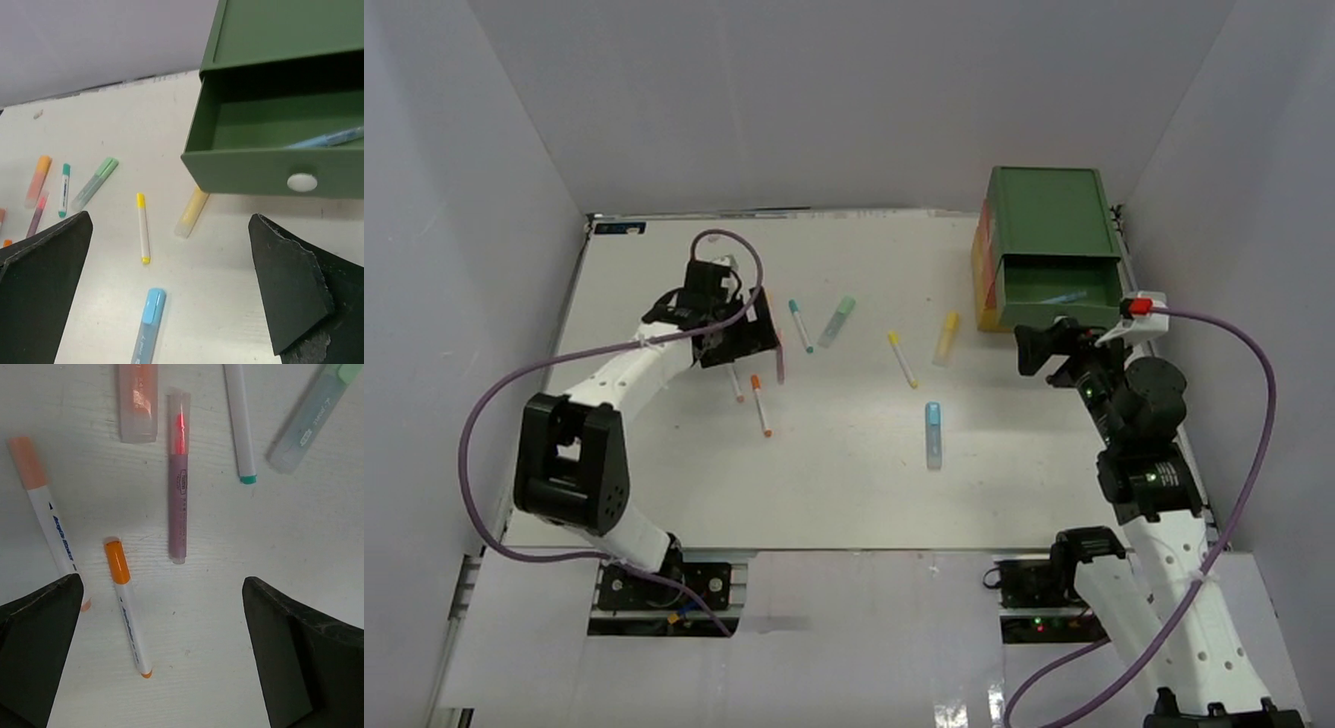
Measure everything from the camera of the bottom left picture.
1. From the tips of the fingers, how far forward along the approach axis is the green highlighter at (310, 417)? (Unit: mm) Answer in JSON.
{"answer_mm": 133}
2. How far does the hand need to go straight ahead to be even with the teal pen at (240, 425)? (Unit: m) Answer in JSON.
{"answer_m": 0.122}
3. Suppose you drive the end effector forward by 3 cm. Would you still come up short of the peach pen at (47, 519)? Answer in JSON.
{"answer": true}
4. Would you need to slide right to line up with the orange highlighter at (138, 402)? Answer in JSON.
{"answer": false}
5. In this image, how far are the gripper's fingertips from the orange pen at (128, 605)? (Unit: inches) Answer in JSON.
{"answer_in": 3.4}
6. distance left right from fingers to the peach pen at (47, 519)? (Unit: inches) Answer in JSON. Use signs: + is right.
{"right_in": -3.0}
